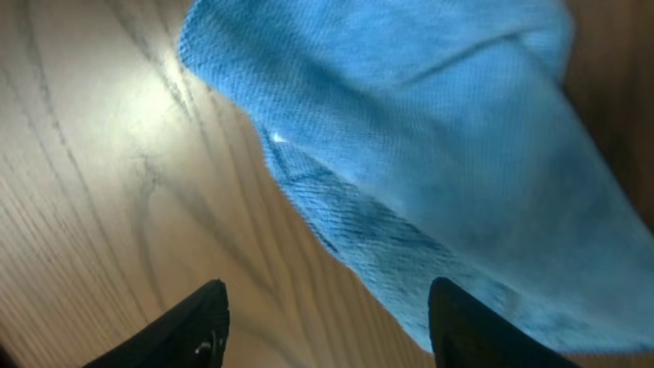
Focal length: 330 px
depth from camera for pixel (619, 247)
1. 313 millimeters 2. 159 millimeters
2.
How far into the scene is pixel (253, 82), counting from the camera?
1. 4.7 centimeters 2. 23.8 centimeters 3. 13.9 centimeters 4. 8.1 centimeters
3.
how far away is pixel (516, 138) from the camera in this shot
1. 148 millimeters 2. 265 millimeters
1.
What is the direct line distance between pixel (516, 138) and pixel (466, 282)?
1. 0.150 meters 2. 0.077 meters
2.
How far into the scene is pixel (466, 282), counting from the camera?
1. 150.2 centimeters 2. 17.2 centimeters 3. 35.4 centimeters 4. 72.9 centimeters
2.
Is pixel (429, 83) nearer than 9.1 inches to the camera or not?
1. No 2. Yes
2.
